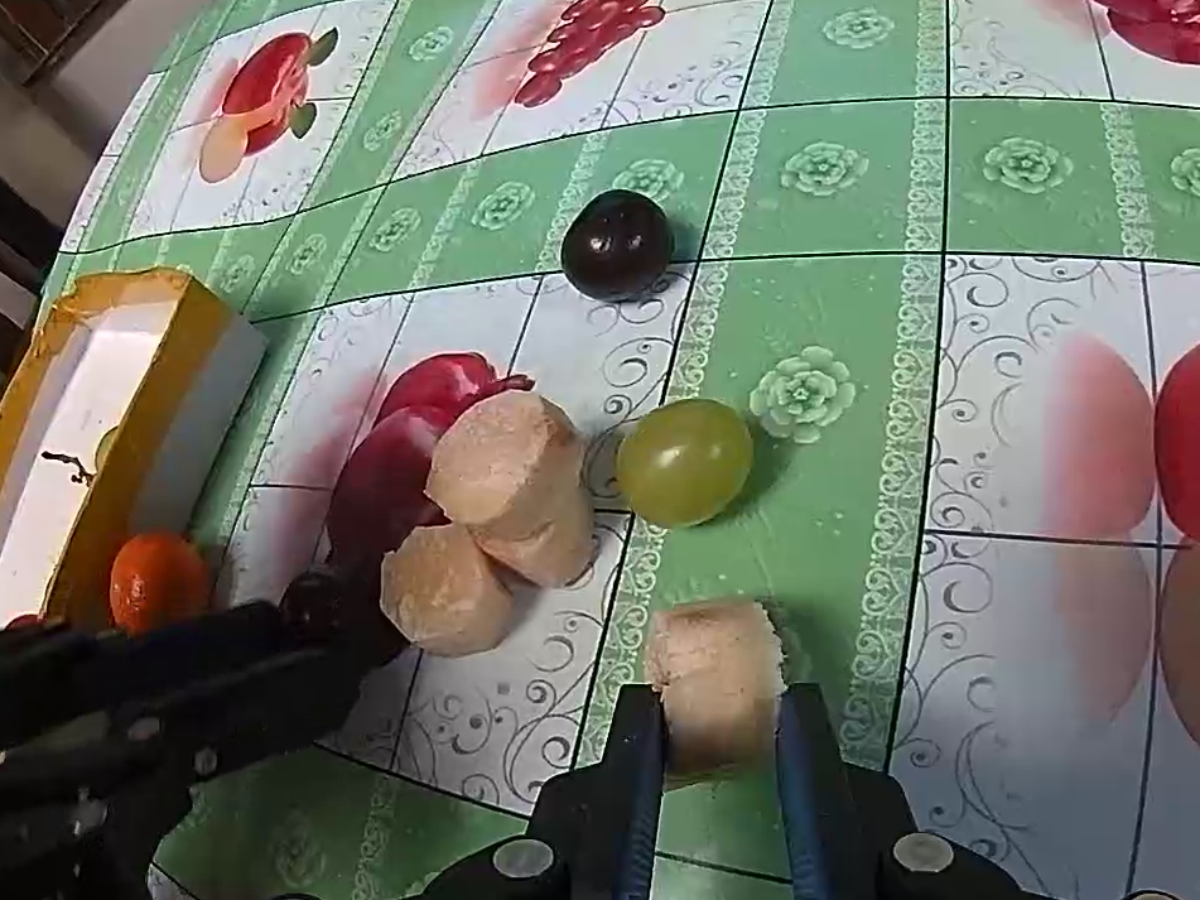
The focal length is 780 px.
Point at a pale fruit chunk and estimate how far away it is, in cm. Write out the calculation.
Location: (711, 689)
Opposite edges: (699, 603), (739, 769)
Apparent size = √((739 − 699)² + (769 − 603)²) = 171 px
Physical size ≈ 2.7 cm
Depth = focal length × physical size ÷ apparent size = 780 × 2.7 ÷ 171 = 12.3 cm
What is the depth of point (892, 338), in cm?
16.3
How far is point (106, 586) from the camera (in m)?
0.190
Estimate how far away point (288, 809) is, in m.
0.166
